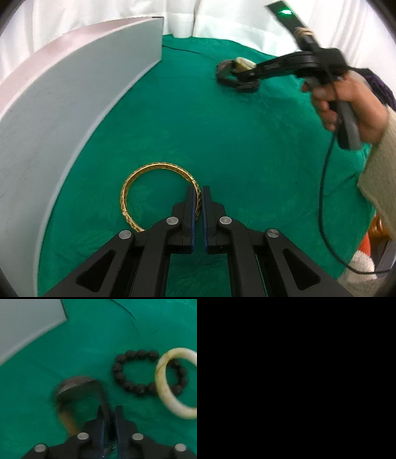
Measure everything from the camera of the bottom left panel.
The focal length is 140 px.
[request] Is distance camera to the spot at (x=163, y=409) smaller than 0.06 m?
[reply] No
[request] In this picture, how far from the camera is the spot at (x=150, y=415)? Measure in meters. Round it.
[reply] 0.12 m
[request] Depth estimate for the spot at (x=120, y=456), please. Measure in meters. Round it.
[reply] 0.06 m
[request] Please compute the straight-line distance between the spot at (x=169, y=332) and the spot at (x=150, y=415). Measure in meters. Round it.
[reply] 0.12 m
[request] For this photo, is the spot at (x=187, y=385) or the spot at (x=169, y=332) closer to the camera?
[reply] The spot at (x=187, y=385)
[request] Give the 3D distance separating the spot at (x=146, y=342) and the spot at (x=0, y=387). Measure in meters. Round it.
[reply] 0.21 m
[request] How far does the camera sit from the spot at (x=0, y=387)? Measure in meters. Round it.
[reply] 0.17 m
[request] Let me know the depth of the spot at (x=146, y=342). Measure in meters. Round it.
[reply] 0.16 m
